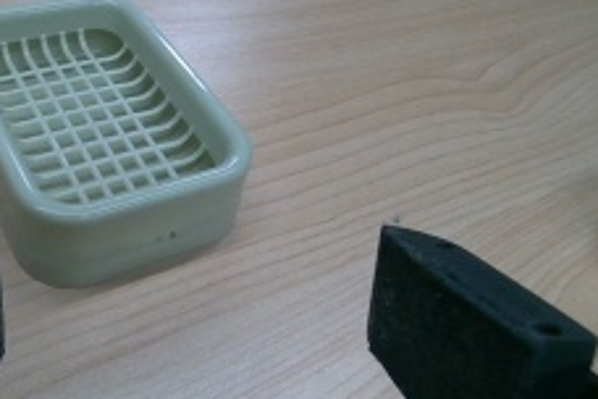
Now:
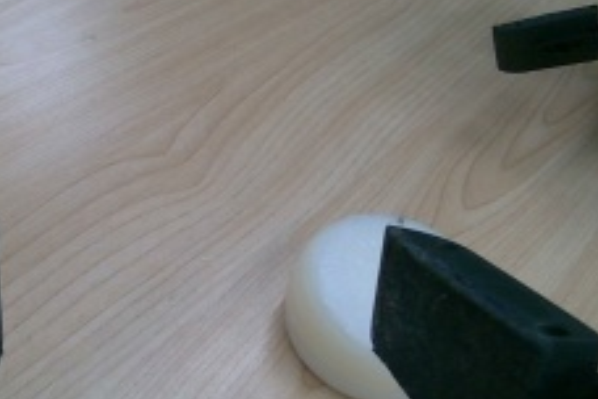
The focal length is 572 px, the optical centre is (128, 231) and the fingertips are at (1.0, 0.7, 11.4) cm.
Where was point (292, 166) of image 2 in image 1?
out of view
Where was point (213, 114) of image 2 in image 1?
[519, 62]
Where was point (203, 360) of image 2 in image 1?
[526, 241]
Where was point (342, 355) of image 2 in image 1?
out of view
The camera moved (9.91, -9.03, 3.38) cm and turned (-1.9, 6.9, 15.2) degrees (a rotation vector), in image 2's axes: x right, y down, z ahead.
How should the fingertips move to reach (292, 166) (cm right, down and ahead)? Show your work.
Match in image 1: out of view, so can't triangulate
Estimated depth: about 27.2 cm
Right of the camera = (x - centre x) * depth / focal length = (292 - 128) * 27.2 / 572 = 7.8 cm
Down from the camera = (y - centre y) * depth / focal length = (166 - 231) * 27.2 / 572 = -3.1 cm
From the fingertips = (right, down, depth) - fingertips = (7.8, -3.1, 27.2) - (1.0, 0.7, 11.4) = (6.8, -3.8, 15.8) cm
Between the fingers? no
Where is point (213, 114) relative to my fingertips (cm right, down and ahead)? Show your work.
Match in image 1: (519, 62)
Lens distortion: small
With the camera's turn undone = (519, 62) rotated by (1.9, -6.9, -15.2) degrees = (374, -30)
Disparity in x = 374 - 213 = 161 px
Pixels from centre = 374 - 128 = 246 px
Depth = (focal length * move right - pixels from centre * move ahead) / disparity = (572 * 9.91 - 246 * 3.38) / 161 = (5668.52 - 831.48) / 161 = 4837.04 / 161 = 30.0 cm
Right of the camera = (x - centre x) * depth / focal length = (213 - 128) * 30.0 / 572 = 4.5 cm
Down from the camera = (y - centre y) * depth / focal length = (114 - 231) * 30.0 / 572 = -6.1 cm
From the fingertips = (right, down, depth) - fingertips = (4.5, -6.1, 30.0) - (1.0, 0.7, 11.4) = (3.5, -6.8, 18.6) cm
Between the fingers? no
